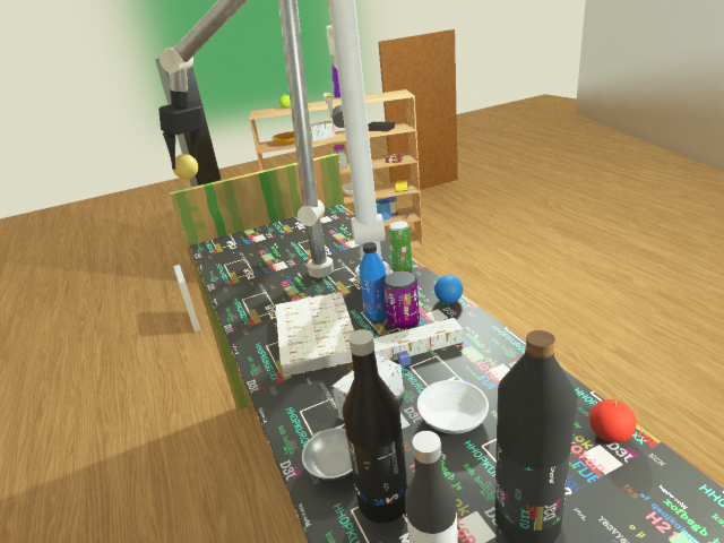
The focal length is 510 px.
point (303, 92) distance to camera: 115 cm
estimated depth of the box at (420, 339): 103 cm
Euclidean the can at (402, 299)–point (722, 356): 162 cm
viewer distance to the bottle at (430, 494): 56 cm
closest between the can at (402, 299) and the ball at (184, 166): the can
farther of point (499, 528) and point (310, 343): point (310, 343)
point (722, 356)-point (406, 344) closer to camera: point (406, 344)
nearer the camera, point (440, 390) or point (542, 498): point (542, 498)
